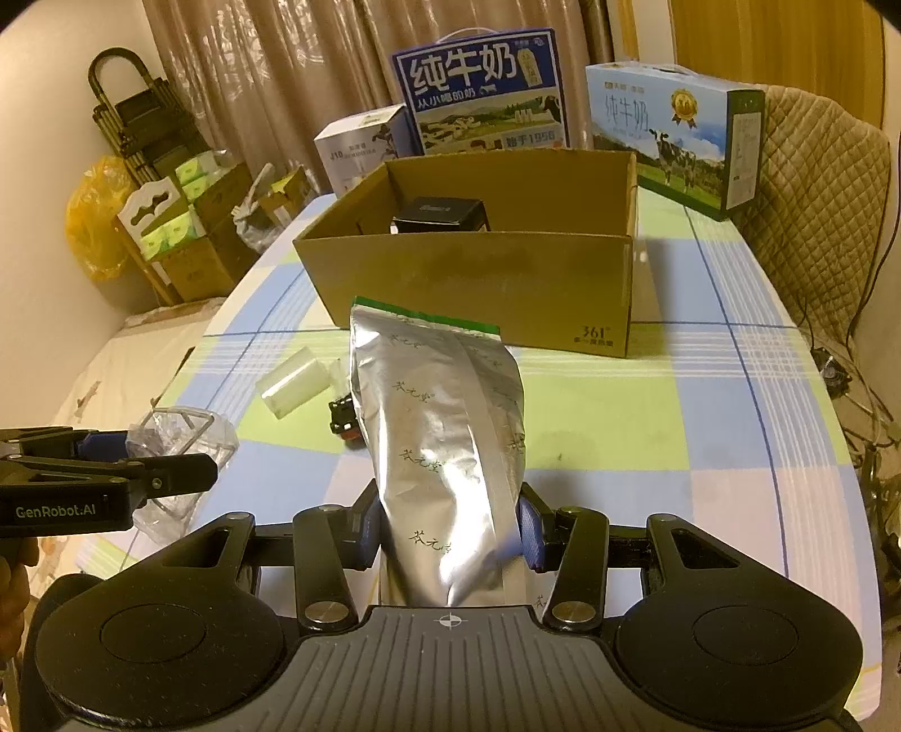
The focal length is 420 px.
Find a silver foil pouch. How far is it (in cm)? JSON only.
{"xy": [436, 387], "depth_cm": 14.2}
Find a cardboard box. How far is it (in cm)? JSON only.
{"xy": [549, 275], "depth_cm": 32.8}
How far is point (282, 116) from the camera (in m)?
1.415
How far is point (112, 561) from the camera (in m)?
0.321
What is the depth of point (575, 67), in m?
1.065
